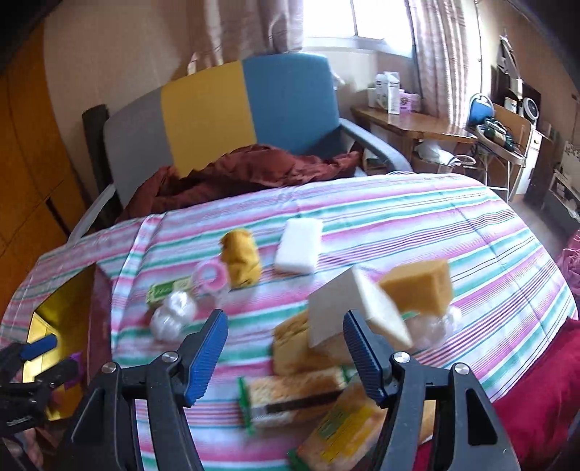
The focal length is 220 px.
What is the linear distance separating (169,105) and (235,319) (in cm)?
96.4

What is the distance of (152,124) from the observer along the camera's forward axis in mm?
743

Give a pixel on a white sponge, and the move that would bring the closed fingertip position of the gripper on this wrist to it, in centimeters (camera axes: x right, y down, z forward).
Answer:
[299,246], offset (2.0, -4.5, 18.7)

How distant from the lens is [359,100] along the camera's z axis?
1031 millimetres

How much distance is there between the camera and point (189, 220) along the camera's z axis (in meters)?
0.431

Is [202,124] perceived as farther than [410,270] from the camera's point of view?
Yes

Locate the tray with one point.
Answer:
(62,312)

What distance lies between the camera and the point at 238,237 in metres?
0.259

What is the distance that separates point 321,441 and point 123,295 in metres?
0.374

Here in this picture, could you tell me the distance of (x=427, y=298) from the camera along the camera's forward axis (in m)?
0.188

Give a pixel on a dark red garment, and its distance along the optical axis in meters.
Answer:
[247, 170], 0.544 meters

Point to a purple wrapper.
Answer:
(78, 359)

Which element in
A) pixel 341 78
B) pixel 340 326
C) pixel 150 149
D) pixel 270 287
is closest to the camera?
pixel 340 326

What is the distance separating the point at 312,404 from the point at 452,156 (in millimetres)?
1179

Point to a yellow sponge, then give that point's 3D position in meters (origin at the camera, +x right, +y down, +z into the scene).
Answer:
[290, 344], at (0.005, 0.089, 0.203)

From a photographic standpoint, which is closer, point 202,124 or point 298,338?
point 298,338

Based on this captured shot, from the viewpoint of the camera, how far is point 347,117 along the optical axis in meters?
1.083

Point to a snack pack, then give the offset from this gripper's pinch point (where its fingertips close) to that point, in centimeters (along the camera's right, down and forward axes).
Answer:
(297, 399), offset (1.1, 9.7, 4.2)

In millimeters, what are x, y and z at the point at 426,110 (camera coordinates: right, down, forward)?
(892, -897, 976)

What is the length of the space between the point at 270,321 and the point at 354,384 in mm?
128

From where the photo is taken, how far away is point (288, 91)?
751 mm

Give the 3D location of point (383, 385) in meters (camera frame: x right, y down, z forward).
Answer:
(0.035, 0.047, 0.063)

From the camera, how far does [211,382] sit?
0.676 ft
